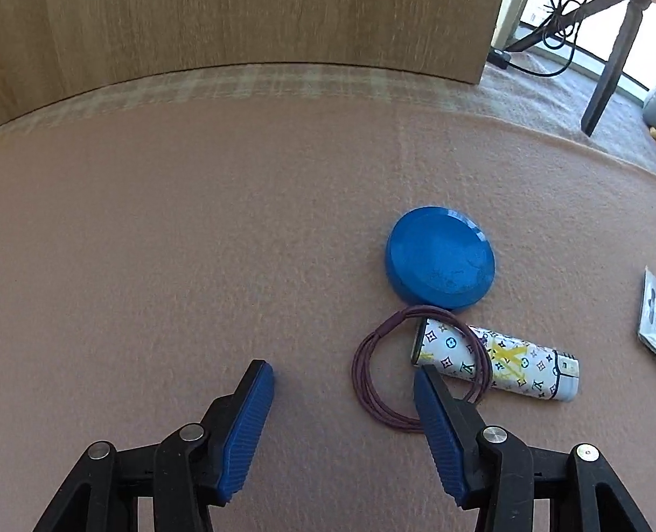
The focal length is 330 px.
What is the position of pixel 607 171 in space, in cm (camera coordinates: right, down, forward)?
(22.3, -8.0, 18.8)

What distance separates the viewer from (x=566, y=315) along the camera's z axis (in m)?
0.132

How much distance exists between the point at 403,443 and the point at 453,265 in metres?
0.073

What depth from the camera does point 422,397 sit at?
103mm

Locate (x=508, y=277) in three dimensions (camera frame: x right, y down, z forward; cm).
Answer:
(8.5, 0.5, 14.0)

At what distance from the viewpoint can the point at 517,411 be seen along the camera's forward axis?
0.112 meters

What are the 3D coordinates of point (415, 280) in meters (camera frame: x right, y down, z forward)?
(0.034, 0.005, 0.124)

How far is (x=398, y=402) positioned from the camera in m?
0.115

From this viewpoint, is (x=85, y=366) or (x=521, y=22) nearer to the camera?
(x=85, y=366)

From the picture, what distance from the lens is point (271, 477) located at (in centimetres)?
10.1

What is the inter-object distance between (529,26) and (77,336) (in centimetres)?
45.9

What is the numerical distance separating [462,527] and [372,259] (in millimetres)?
120

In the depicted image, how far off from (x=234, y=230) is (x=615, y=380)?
208mm

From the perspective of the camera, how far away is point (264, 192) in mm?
157

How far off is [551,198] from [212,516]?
0.778 feet

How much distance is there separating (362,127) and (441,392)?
0.150 meters

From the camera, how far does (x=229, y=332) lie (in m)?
0.125

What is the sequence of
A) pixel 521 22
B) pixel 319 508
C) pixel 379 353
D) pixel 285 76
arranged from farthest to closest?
1. pixel 521 22
2. pixel 285 76
3. pixel 379 353
4. pixel 319 508

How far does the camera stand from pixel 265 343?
0.124 metres

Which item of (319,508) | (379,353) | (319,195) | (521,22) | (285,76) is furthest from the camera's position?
(521,22)

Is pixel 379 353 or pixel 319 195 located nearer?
pixel 379 353

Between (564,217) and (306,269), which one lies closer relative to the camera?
(306,269)

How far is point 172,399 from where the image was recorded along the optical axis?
111 mm
